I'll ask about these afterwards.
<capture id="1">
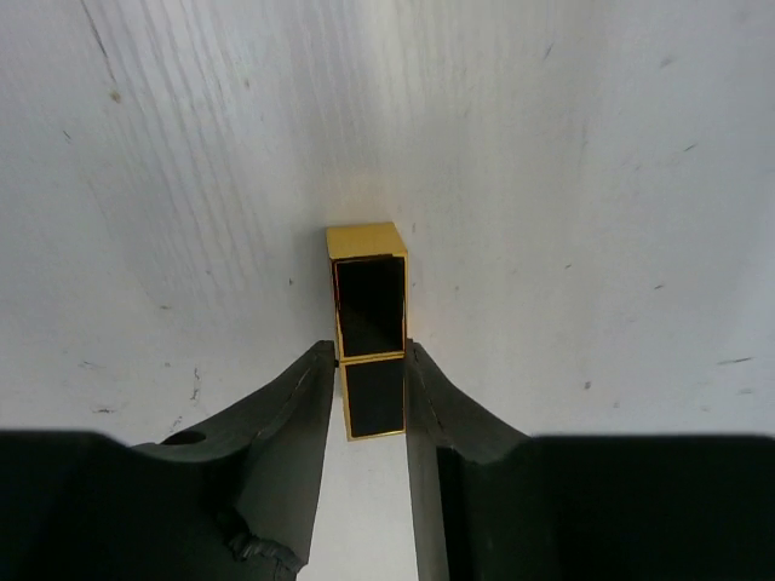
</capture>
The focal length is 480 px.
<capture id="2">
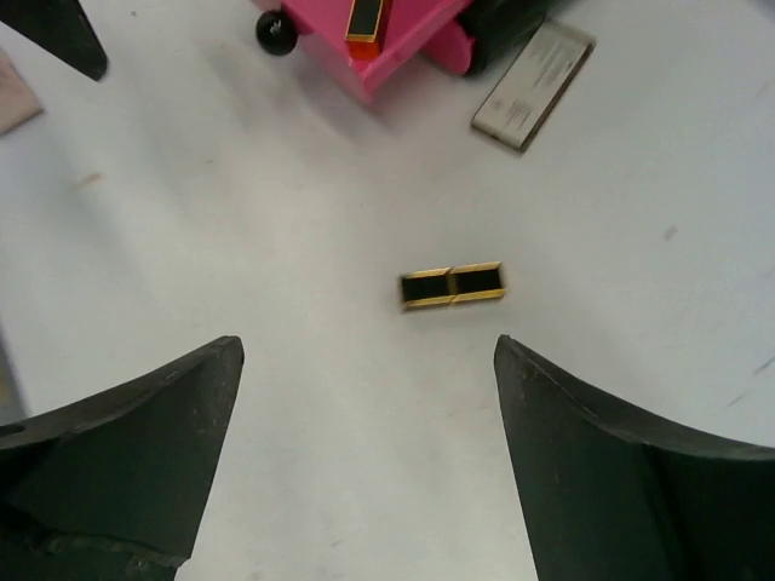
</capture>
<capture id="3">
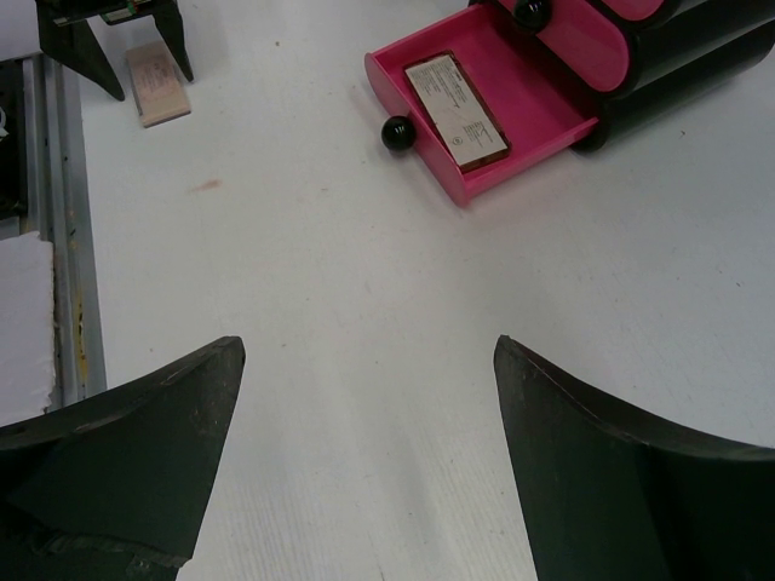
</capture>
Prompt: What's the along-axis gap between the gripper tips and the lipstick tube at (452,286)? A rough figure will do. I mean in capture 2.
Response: That'd be 0.13 meters.

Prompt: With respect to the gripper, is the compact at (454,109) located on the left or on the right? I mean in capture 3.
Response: Confirmed: right.

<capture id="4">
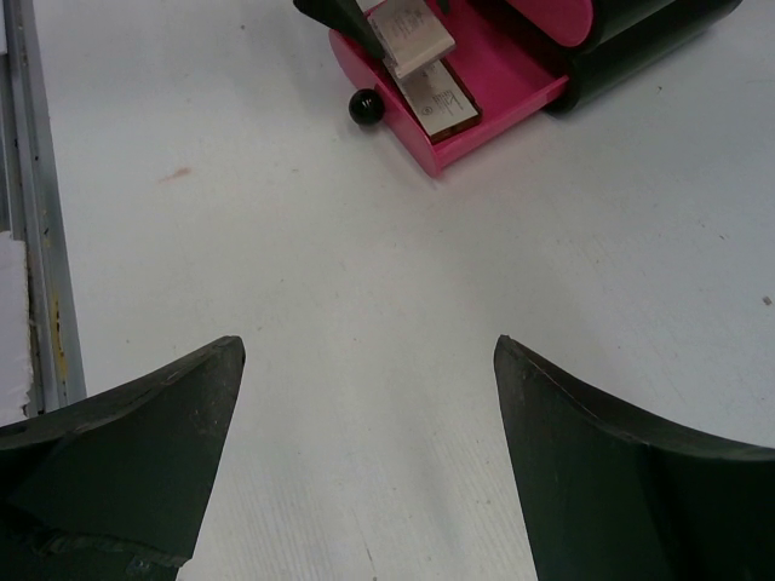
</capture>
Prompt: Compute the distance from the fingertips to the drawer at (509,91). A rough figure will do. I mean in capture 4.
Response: It's 0.34 meters.

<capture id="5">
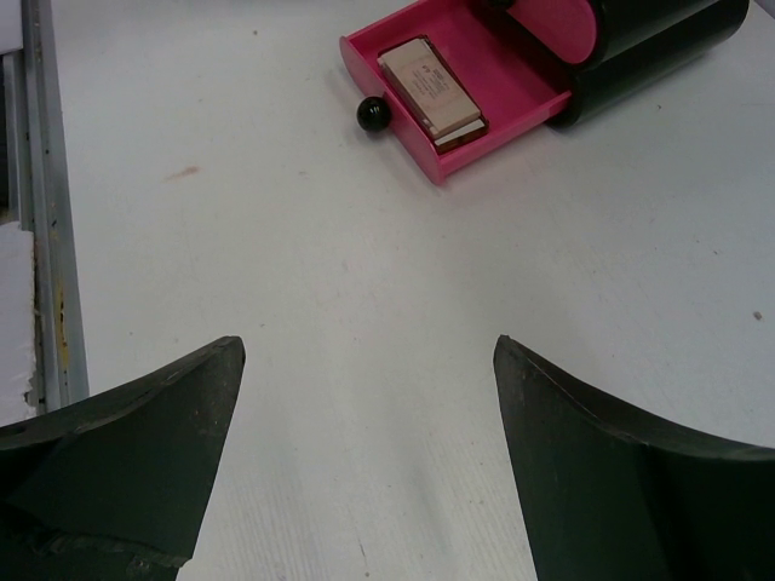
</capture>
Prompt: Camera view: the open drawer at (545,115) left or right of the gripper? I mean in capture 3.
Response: Hmm, right.

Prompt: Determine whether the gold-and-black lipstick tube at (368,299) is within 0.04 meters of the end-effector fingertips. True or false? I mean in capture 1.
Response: true

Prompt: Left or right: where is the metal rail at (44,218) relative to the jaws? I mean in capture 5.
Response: The metal rail at (44,218)? left.

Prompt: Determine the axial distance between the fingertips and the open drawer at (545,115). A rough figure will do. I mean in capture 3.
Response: 0.31 meters along the approach axis.

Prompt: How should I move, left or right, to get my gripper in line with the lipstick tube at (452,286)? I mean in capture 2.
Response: right

